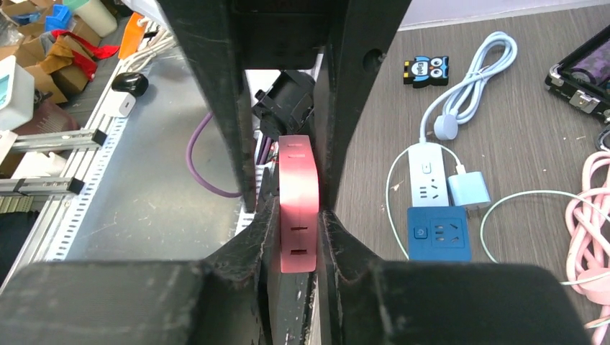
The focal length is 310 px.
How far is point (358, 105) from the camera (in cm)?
12.4
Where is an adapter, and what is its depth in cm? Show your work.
Location: (437, 224)
Edge pixels: (408, 233), (467, 233)
Apparent size = 467 - 408 = 59 px
Actual size ≈ 5.8 cm
Distance from the camera = focal length * actual size / apparent size = 310 * 5.8 / 59 = 30.5 cm
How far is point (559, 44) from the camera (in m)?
0.474
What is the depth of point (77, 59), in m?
2.321
